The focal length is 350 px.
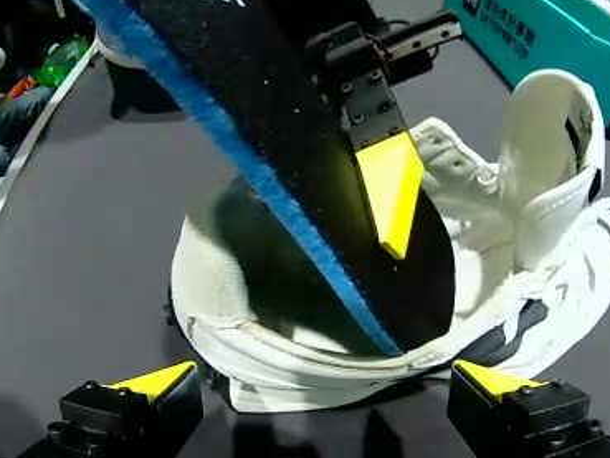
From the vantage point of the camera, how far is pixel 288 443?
0.17 meters

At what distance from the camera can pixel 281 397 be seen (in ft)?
0.57

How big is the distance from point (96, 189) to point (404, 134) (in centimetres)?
28.0

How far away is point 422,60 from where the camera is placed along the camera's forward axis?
0.15 metres

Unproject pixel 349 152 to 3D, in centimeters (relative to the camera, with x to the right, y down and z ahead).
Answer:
(1.5, -2.6, 11.8)

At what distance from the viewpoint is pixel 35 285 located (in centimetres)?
22.5

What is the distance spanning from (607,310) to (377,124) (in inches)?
10.53

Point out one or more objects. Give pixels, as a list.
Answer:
- insole [210, 80]
- shoe [533, 262]

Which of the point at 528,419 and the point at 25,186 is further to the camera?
the point at 25,186

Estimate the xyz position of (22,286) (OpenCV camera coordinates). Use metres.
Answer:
(-0.242, 0.045, 0.224)

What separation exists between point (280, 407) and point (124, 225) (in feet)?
0.61

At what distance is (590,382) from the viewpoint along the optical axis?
177mm

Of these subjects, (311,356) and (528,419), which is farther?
(311,356)

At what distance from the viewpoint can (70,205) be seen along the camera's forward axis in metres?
0.27

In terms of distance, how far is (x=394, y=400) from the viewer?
7.28 inches

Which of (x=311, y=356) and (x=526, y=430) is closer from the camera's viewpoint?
(x=526, y=430)

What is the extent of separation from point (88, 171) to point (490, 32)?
0.55m

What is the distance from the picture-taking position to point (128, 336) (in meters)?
0.21
